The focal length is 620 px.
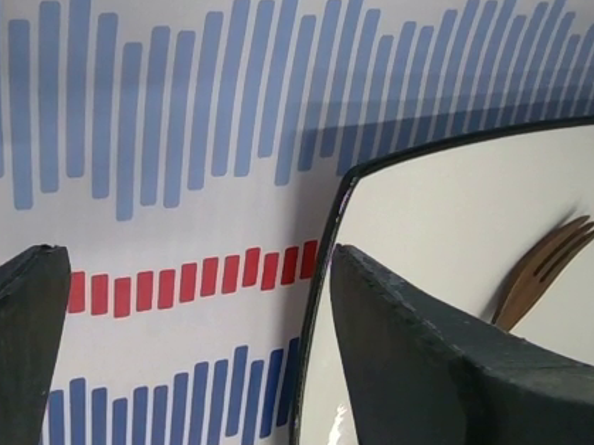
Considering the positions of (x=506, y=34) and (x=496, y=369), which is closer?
(x=496, y=369)

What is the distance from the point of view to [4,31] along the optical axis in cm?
14.9

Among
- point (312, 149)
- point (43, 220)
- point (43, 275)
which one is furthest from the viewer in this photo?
point (312, 149)

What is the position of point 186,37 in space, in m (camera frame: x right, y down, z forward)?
(-0.032, -0.054, 0.173)

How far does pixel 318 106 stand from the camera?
20.6 centimetres

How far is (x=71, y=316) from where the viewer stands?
0.202 meters

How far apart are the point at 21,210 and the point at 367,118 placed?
11.9 centimetres

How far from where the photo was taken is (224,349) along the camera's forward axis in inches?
9.40

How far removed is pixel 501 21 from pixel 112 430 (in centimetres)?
20.7

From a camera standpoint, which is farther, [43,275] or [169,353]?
[169,353]

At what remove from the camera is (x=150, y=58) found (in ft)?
0.564

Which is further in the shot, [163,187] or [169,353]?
[169,353]

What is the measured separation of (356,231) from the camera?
8.83 inches

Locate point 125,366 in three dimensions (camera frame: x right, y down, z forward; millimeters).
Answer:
(-63, 53, 222)

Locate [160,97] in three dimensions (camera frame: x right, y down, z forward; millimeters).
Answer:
(-41, -37, 179)

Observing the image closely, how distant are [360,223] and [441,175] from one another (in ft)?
0.114

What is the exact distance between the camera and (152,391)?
233 mm

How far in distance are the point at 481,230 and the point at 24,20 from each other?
187 millimetres

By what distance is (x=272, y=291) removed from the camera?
23.5cm

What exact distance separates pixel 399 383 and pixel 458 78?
15.2 cm

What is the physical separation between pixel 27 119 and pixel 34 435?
88 mm

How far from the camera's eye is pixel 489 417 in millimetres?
71

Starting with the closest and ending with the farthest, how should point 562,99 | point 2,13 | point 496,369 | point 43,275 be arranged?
point 496,369, point 43,275, point 2,13, point 562,99
